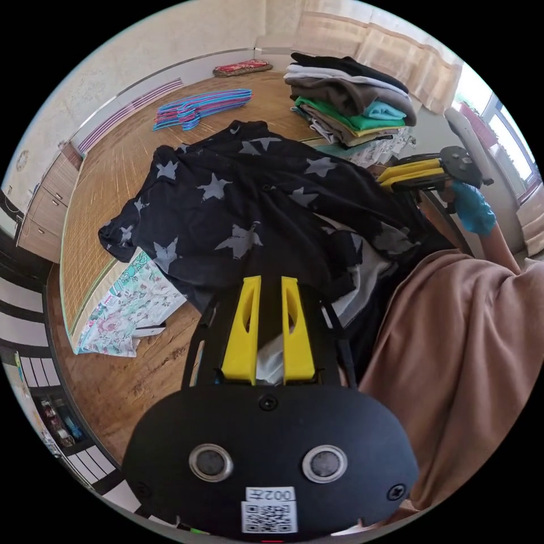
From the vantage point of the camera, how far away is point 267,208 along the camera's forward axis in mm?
339

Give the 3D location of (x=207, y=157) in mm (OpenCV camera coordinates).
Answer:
(-200, -357, 379)

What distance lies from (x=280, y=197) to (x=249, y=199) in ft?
0.248

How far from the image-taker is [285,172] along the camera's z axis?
1.168 feet

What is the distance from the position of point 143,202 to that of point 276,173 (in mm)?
410

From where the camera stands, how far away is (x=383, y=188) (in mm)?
283

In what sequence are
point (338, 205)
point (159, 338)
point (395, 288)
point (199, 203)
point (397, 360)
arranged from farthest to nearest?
point (159, 338) → point (199, 203) → point (338, 205) → point (395, 288) → point (397, 360)

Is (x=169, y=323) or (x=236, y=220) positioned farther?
(x=169, y=323)

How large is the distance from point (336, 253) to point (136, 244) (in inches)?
19.61

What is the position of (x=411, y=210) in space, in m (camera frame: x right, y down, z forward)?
(0.287, -0.139, 0.245)

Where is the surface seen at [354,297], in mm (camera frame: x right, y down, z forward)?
(118, 30, 218)

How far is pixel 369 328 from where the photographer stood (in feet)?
0.661

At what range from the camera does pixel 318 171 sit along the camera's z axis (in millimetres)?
342

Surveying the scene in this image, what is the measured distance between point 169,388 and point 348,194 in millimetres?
1523

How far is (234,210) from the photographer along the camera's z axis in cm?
35.1

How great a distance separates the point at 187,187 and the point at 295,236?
1.120 feet

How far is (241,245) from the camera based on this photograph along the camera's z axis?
30.1 centimetres

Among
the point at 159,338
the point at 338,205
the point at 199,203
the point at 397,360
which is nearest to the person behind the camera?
the point at 397,360

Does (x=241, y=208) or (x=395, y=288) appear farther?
(x=241, y=208)

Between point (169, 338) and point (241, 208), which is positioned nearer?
point (241, 208)

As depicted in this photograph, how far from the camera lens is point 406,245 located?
0.232 meters

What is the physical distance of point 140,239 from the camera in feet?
1.117

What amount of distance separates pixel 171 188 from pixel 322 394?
0.544m
